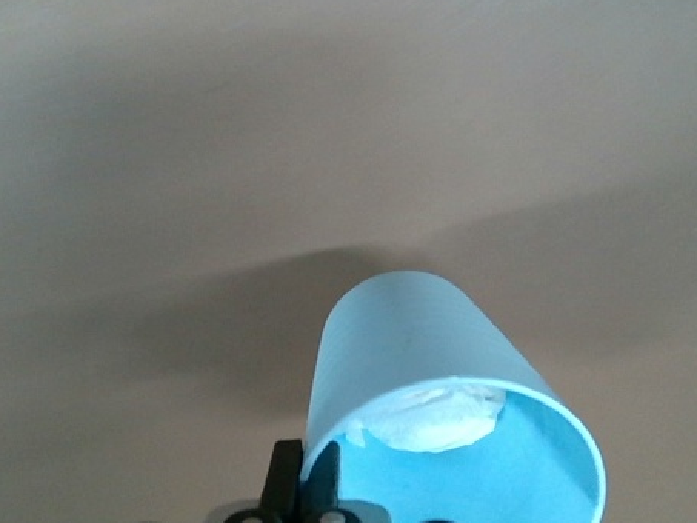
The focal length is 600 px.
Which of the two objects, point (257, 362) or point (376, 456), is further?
point (257, 362)

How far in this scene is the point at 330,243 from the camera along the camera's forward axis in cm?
24.8

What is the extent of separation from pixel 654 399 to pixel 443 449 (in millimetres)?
130

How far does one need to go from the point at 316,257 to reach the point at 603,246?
4.74 inches

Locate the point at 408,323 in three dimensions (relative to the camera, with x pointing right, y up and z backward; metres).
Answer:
(0.018, -0.018, -0.176)

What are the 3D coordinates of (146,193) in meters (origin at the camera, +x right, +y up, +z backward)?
(-0.081, 0.028, -0.239)

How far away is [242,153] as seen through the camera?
23.2cm

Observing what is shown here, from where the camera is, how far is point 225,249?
24.9cm

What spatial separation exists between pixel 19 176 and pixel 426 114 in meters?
0.16

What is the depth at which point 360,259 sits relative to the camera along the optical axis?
0.823 feet

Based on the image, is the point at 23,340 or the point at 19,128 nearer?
the point at 19,128

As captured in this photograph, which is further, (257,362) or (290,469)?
(257,362)

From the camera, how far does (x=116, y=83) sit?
22.1cm

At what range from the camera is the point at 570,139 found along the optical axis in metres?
0.23

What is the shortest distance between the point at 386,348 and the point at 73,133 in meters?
0.15

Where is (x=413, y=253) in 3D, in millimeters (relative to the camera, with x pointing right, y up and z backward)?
(27, 4, -249)

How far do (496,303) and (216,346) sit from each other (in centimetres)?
12.6

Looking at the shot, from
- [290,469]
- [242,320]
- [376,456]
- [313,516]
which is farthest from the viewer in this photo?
[242,320]

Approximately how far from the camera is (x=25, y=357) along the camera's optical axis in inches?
10.64

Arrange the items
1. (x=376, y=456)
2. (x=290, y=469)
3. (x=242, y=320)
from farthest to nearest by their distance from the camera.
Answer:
(x=242, y=320), (x=376, y=456), (x=290, y=469)

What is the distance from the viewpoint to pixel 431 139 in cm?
23.0

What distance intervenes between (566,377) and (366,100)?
0.514 ft

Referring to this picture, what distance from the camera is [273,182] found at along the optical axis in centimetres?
23.7
